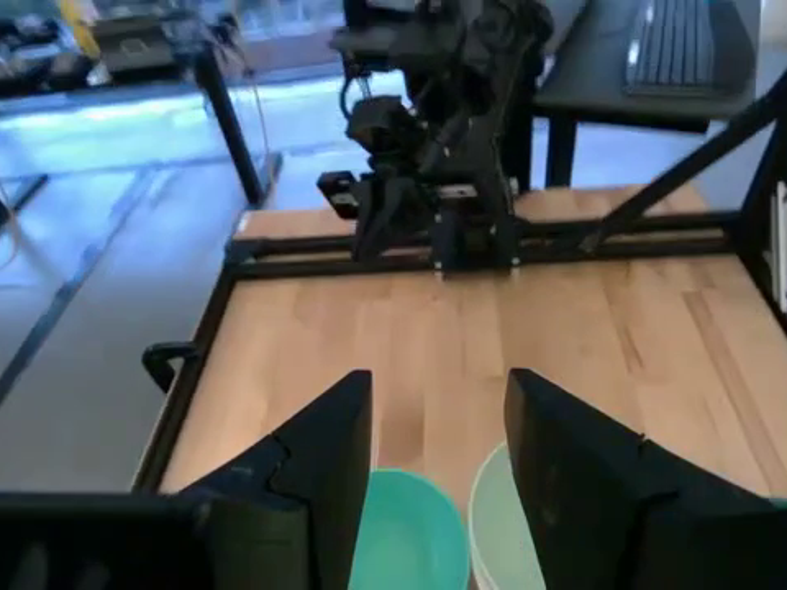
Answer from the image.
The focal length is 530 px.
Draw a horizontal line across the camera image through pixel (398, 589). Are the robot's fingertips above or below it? Above
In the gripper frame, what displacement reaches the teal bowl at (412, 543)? Right: 6 millimetres, then down: 313 millimetres, then forward: 277 millimetres
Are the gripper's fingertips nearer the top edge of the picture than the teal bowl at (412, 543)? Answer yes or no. Yes
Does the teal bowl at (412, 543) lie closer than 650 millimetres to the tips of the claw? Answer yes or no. Yes
